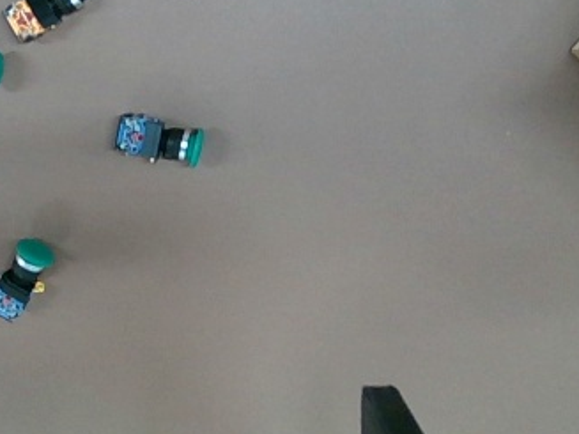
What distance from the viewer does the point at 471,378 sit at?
753 mm

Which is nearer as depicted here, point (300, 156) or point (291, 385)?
point (300, 156)

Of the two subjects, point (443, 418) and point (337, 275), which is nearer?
point (337, 275)

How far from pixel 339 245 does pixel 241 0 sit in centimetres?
25.6

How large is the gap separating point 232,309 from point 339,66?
263mm

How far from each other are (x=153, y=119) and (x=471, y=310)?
375mm

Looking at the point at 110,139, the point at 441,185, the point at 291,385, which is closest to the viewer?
the point at 110,139

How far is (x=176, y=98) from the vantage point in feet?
2.078

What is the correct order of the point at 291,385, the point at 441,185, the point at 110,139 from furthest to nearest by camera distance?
the point at 291,385
the point at 441,185
the point at 110,139

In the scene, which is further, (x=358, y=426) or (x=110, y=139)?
(x=358, y=426)

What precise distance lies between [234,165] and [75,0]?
0.213m

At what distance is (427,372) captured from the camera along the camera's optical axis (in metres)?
0.746

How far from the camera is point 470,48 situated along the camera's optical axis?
0.650 metres

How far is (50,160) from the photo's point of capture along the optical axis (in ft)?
2.092

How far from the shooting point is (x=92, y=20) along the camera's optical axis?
0.603 meters

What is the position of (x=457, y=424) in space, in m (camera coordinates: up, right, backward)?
(-0.215, 0.173, -0.767)

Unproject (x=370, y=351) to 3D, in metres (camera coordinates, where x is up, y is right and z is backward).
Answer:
(-0.136, 0.080, -0.732)

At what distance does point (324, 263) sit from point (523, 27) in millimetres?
290

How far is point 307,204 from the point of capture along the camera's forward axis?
0.678 meters

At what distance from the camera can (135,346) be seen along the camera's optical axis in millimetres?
704

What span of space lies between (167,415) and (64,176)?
0.276 m

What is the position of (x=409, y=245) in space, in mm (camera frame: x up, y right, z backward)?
(-26, 116, -702)

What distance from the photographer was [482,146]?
67.9cm
